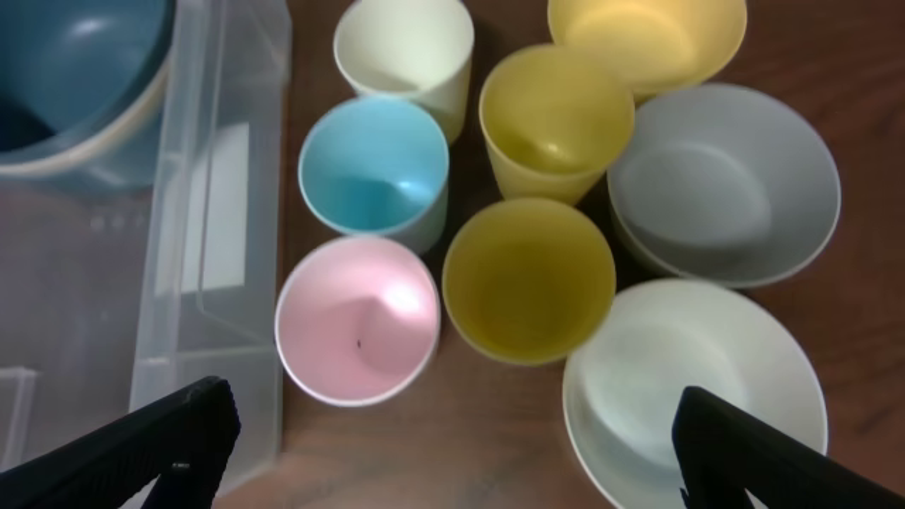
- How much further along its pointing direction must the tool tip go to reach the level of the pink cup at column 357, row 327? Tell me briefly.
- 6.6 in in the pointing direction.
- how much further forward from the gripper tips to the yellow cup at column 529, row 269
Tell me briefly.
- It's 6.8 in.
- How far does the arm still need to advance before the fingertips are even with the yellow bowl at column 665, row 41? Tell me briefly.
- 11.4 in from the fingertips.
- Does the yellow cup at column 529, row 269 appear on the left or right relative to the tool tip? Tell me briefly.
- For the yellow cup at column 529, row 269, it's right.
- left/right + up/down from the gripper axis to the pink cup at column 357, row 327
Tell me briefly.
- The gripper should go 2.3 in left and 3.5 in down.
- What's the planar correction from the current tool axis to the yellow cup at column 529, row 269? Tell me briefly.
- The gripper should go 1.9 in right and 2.0 in down.
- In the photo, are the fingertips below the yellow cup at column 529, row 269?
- Yes.
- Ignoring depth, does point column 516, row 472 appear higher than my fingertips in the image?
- No.
